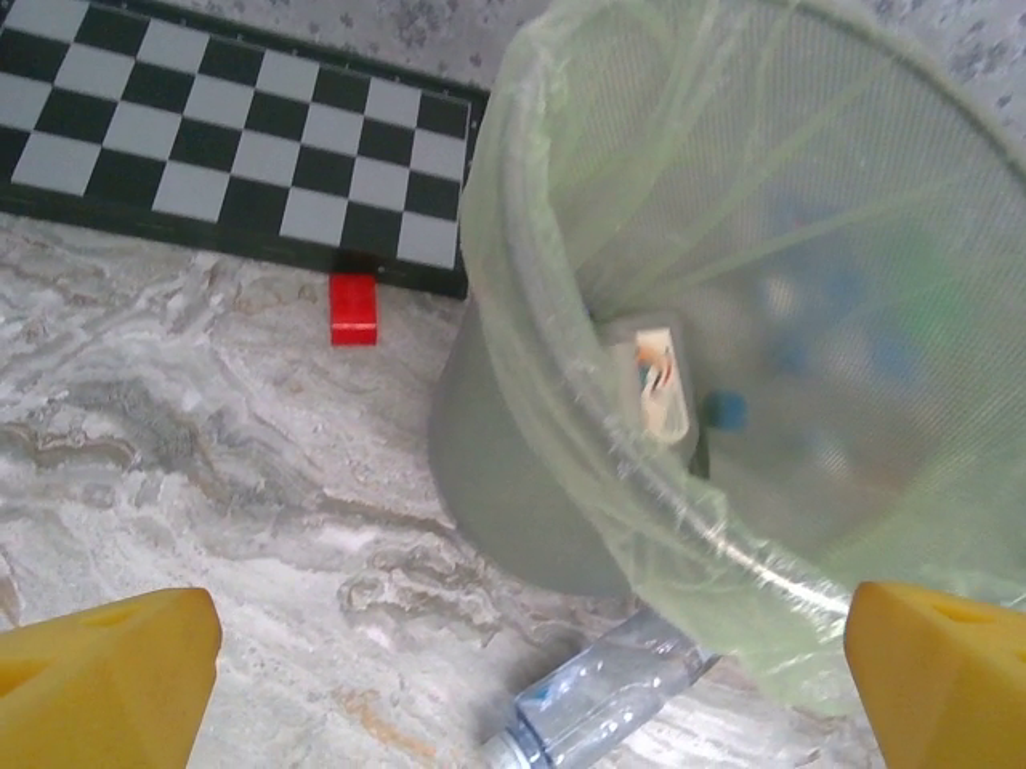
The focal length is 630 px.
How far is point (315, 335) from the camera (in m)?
0.45
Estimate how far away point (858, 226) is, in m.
0.34
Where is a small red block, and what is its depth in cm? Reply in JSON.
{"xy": [350, 292], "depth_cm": 44.9}
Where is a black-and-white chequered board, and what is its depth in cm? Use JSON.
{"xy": [157, 120], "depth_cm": 42.7}
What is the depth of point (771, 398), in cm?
42.3
